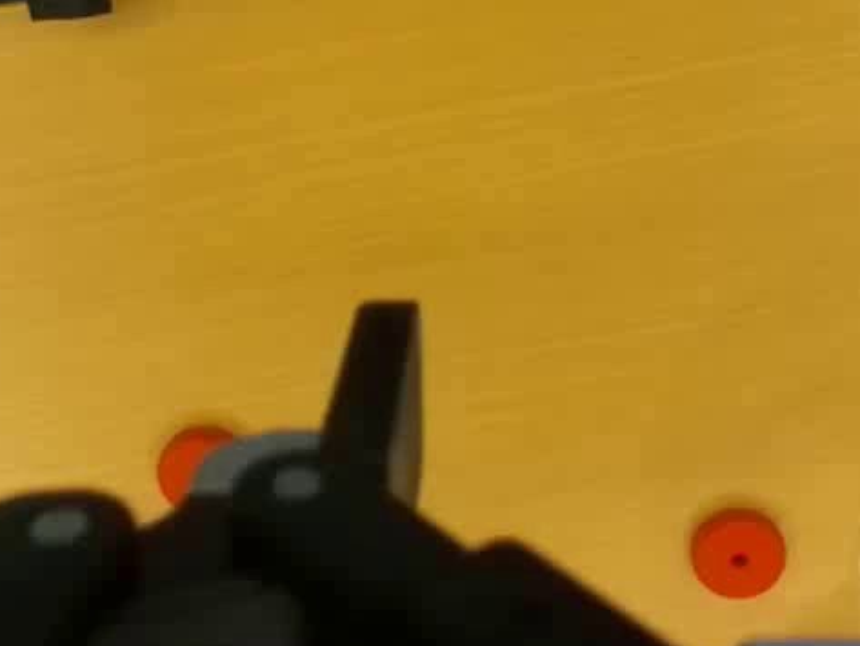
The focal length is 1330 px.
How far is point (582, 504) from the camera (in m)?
0.534
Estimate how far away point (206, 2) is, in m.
0.475
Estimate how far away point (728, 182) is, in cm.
48.9
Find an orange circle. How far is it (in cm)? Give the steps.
Location: (737, 546)
Endpoints: (690, 553), (786, 553)
Span in the image = 786 - 690 = 96 px
Physical span ≈ 3.8 cm
Distance = focal length * physical span / span in the image = 1330 * 3.8 / 96 = 52.6 cm
